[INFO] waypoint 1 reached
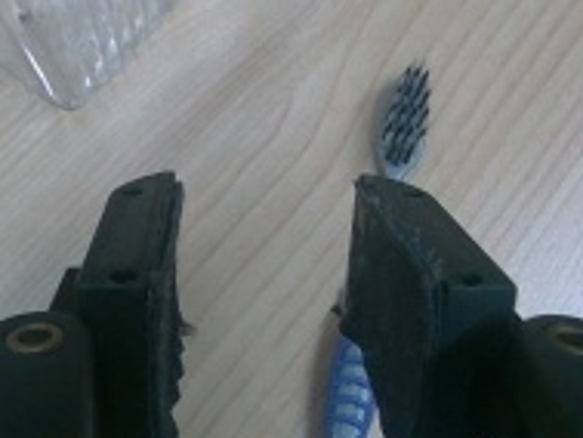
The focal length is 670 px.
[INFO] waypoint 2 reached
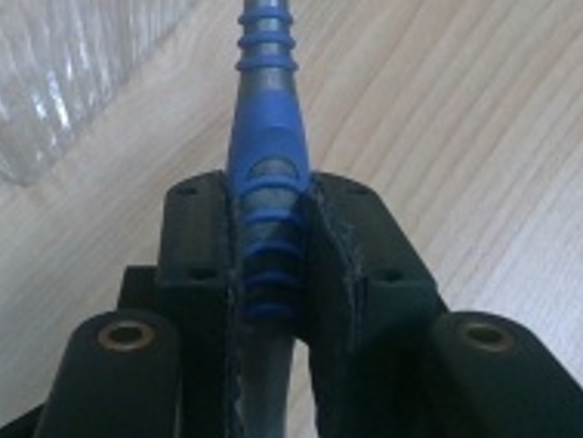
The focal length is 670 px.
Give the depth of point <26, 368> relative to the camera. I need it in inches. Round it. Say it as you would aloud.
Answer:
seven inches
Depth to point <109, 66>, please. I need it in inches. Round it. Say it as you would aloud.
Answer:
seven inches
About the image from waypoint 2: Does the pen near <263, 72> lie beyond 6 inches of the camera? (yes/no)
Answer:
no
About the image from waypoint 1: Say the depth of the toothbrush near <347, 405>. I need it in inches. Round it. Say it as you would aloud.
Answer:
seven inches
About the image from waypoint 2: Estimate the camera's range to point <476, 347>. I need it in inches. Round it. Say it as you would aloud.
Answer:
three inches
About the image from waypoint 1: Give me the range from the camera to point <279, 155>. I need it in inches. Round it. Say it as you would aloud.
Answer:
eight inches
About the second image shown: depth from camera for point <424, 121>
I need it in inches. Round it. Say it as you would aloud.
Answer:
nine inches
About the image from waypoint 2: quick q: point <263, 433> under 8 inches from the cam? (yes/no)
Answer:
yes
